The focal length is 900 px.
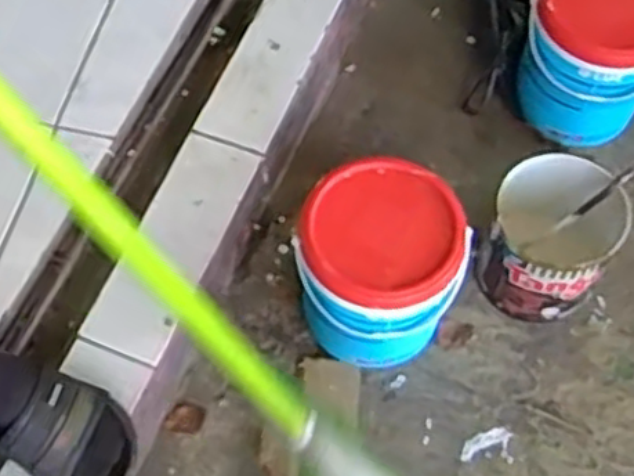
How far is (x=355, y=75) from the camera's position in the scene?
1.290 metres

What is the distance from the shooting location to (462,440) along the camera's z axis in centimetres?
105.8

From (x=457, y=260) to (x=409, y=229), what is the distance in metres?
0.060

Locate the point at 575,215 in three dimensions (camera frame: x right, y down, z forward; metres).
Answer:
(0.303, -0.027, 1.061)

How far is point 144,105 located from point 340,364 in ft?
1.348

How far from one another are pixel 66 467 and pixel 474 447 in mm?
460

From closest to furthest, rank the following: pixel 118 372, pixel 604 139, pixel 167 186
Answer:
pixel 118 372
pixel 167 186
pixel 604 139

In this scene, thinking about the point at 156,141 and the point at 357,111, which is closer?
the point at 156,141

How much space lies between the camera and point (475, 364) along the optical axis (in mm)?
1105

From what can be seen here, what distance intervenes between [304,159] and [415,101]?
0.185 metres

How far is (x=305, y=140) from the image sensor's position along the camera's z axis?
124.9cm

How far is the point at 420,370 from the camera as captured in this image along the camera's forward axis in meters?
1.098

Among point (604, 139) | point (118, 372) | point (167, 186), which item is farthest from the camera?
point (604, 139)

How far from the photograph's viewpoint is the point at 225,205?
1089mm

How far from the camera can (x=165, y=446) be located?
104.4cm

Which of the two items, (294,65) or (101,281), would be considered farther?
(294,65)

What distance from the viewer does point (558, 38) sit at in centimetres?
110.5

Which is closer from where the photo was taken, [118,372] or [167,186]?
[118,372]

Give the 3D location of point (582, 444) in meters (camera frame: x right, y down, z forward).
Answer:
(0.310, 0.241, 1.058)

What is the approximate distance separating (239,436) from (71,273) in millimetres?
270

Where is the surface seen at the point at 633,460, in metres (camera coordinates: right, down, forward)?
(0.366, 0.256, 1.048)

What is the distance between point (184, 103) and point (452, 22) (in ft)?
1.402

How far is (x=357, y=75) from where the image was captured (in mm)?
1290
